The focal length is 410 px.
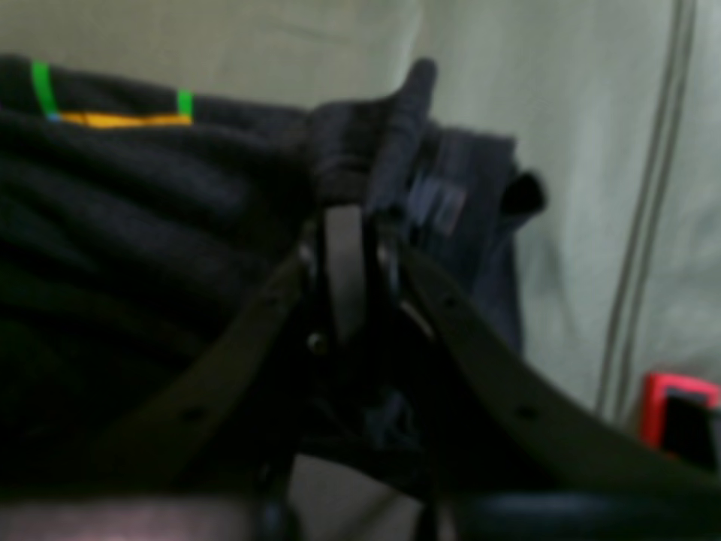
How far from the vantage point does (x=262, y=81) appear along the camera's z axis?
0.642 ft

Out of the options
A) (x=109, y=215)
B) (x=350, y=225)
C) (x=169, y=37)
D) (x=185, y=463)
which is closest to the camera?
(x=185, y=463)

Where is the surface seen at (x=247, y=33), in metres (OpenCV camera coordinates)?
(-0.054, -0.114, 0.197)

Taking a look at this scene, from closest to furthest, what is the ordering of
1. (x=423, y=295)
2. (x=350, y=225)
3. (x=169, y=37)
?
1. (x=423, y=295)
2. (x=350, y=225)
3. (x=169, y=37)

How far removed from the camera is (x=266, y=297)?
3.47 inches

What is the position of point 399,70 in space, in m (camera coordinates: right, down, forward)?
(0.019, -0.098, 0.201)

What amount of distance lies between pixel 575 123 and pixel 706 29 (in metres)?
0.09

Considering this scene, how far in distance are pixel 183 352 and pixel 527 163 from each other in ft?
0.57

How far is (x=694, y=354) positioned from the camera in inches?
7.52

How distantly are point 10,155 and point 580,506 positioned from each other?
0.682 ft

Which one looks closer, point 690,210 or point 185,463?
point 185,463

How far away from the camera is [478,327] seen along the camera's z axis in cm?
7.5

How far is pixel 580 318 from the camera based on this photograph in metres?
0.19

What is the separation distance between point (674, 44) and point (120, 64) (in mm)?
276

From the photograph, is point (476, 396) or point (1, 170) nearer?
point (476, 396)

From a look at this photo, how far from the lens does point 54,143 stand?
0.15 metres

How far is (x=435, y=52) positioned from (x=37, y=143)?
0.18 meters

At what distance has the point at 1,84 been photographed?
16.6 centimetres

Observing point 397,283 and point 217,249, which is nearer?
point 397,283

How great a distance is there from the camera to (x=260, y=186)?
0.509 feet

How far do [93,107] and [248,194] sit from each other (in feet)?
0.26

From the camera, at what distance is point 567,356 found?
18.8cm

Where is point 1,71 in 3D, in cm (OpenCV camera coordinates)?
(-14.5, -8.0, 16.5)
